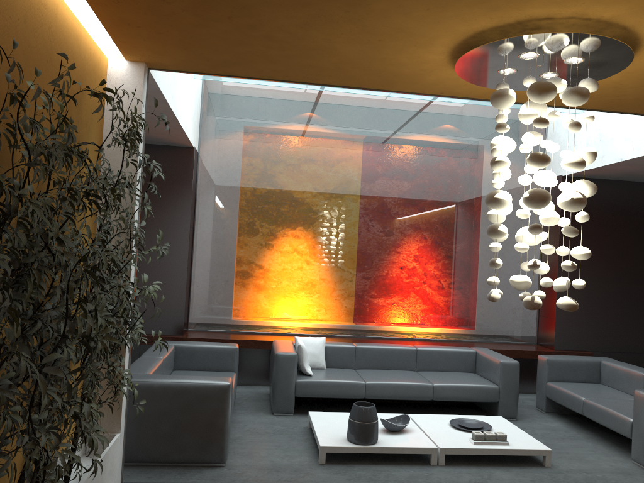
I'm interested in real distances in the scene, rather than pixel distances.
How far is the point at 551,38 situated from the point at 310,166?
16.4ft

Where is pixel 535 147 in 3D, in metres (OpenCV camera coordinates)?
(3.13, -1.38, 8.17)

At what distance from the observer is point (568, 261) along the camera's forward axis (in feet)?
10.2

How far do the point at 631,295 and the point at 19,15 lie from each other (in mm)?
7947

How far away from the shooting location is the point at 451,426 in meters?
5.33

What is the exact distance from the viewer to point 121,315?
263cm

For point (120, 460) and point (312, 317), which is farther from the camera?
point (312, 317)

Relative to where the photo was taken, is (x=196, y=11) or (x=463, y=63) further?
(x=463, y=63)

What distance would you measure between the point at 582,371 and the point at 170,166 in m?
5.60

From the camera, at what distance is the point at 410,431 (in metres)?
5.10

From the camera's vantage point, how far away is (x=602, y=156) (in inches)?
269

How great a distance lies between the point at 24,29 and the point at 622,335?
26.0ft

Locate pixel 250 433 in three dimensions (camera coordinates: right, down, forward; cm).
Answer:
(-67, 181, 525)

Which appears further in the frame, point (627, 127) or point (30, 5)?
point (627, 127)

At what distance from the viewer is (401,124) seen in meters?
7.93

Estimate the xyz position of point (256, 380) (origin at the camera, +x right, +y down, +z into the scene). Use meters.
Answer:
(-0.83, 1.78, 7.15)

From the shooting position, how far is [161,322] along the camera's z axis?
7013mm

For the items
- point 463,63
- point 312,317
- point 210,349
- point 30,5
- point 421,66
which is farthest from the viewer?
point 312,317

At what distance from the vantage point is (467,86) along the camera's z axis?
407 cm

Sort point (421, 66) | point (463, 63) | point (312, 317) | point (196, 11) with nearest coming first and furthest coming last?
1. point (196, 11)
2. point (463, 63)
3. point (421, 66)
4. point (312, 317)

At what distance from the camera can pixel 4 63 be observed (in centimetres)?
237

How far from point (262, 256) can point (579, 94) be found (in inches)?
205

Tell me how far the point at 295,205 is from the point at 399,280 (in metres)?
1.79
